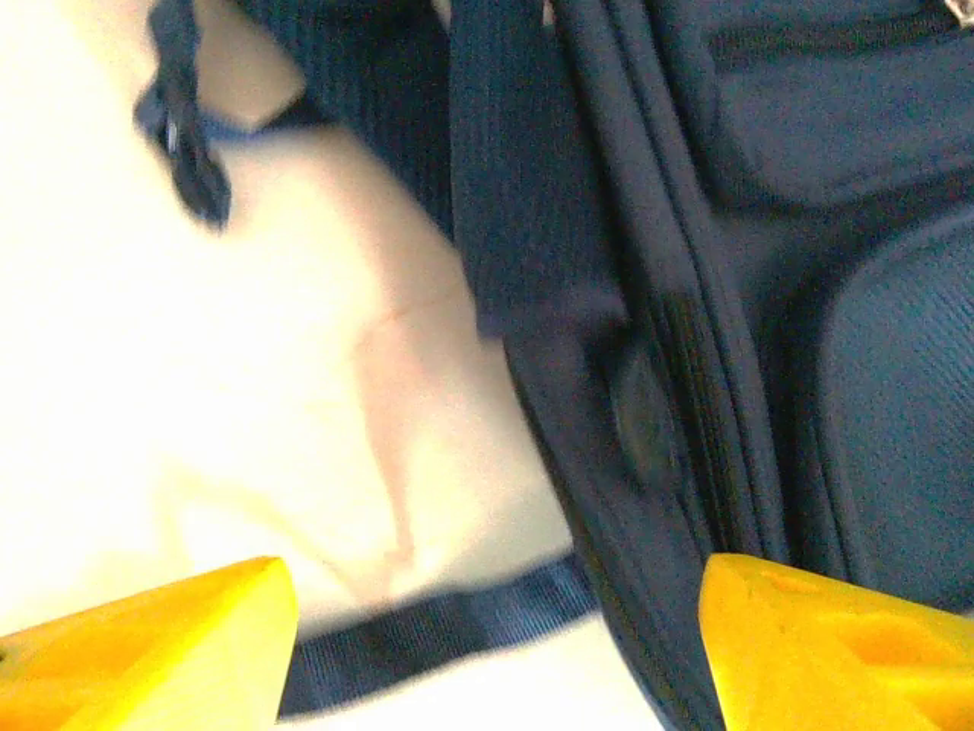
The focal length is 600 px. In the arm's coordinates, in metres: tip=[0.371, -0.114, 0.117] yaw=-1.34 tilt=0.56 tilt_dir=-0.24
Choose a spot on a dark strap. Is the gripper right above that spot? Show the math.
Dark strap: at (442, 632)
Spot straight below the gripper: (414, 484)
Offset right in the picture ~ 0.008 m
Offset up in the picture ~ -0.046 m
Picture right, in the arm's axes = (cos(yaw), sin(yaw)) = (cos(-1.34), sin(-1.34)) = (0.229, -0.973)
Picture up, in the arm's axes = (-sin(yaw), cos(yaw)) = (0.973, 0.229)
Move = offset right * picture right + offset up * picture up = 0.008 * (0.229, -0.973) + (-0.046) * (0.973, 0.229) = (-0.043, -0.018) m
Target = tip + move = (0.371, -0.114) + (-0.043, -0.018) = (0.328, -0.132) m
Length of the move = sqrt((-0.043)**2 + (-0.018)**2) = 0.047 m
Lined up (within 0.02 m)? 0.047 >= 0.02, so no
